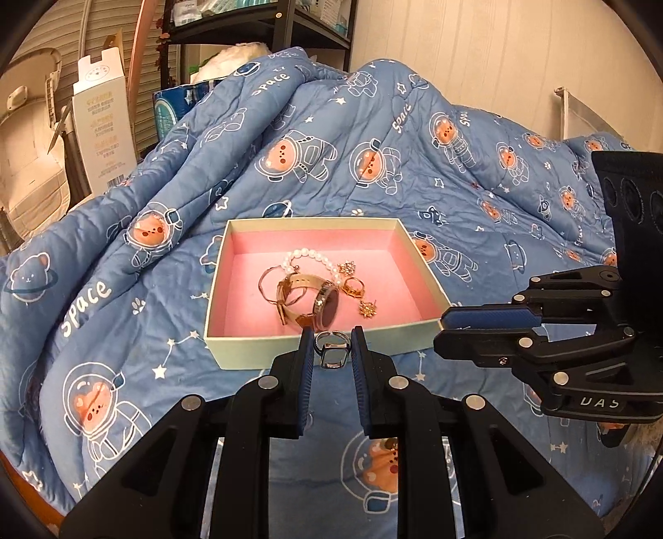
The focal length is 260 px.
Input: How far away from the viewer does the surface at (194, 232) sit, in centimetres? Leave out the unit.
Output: 30.2
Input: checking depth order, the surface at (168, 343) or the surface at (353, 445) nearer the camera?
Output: surface at (353, 445)
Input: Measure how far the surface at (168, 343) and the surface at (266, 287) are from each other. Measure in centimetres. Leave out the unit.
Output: 11.4
